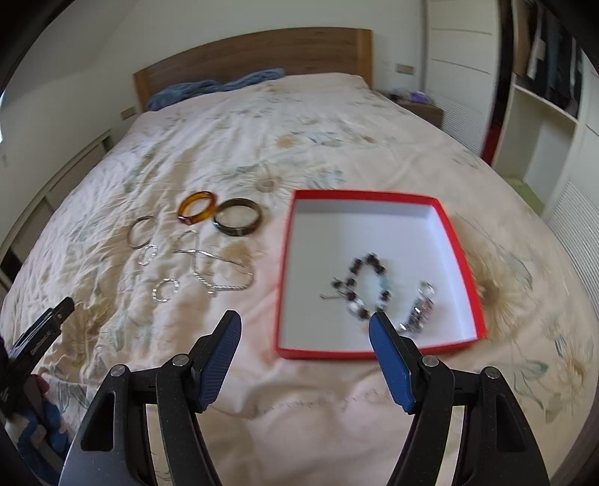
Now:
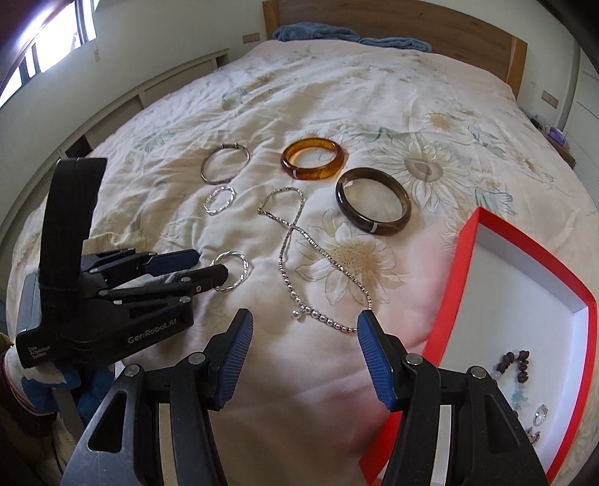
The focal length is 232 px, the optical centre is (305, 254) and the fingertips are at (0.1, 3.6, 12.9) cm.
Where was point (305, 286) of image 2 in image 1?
[211, 278]
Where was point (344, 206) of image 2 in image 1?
[220, 228]
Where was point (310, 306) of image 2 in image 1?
[217, 285]
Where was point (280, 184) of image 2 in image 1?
[181, 231]
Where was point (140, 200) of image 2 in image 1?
[94, 274]
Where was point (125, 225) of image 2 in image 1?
[90, 294]
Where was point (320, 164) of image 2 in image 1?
[202, 209]
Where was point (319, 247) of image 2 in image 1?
[213, 255]
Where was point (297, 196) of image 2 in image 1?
[193, 235]
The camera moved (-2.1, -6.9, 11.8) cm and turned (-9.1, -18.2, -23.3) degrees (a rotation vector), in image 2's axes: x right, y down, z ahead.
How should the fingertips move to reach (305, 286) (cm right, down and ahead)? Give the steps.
Match in image 1: (211, 278)
Lens distortion: small
Corrected for the turn = (211, 278) rotated by (9.1, 18.2, 23.3) degrees = (293, 219)
Shift in y = 219 - 286 = -67 px
Pixels from centre = 219 - 254 = -35 px
Depth = (focal length · move down - pixels from centre · move ahead) / shift = (232 · (-6.9) - (-35) · 11.8) / (-67) = (-1600.8 - (-413)) / (-67) = -1187.8 / (-67) = 17.7 cm
Right of the camera = (x - centre x) · depth / focal length = (305 - 305) · 17.7 / 232 = 0.0 cm
Down from the camera = (y - centre y) · depth / focal length = (286 - 254) · 17.7 / 232 = 2.4 cm
From the fingertips = (right, down, depth) - fingertips = (0.0, 2.4, 17.7) - (0.1, 3.6, 12.9) = (-0.1, -1.2, 4.8) cm
Would the fingertips close on that exact spot? no
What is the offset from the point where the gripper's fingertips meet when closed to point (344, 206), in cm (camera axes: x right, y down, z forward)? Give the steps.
Match in image 1: (220, 228)
Lens distortion: too large to triangulate
Depth by eye ≈ 19.4 cm
Right of the camera ≈ 3.4 cm
Down from the camera ≈ -4.2 cm
From the fingertips = (right, down, depth) - fingertips = (3.4, -4.2, 19.4) - (0.1, 3.6, 12.9) = (3.3, -7.8, 6.5) cm
Would the fingertips close on that exact spot? no
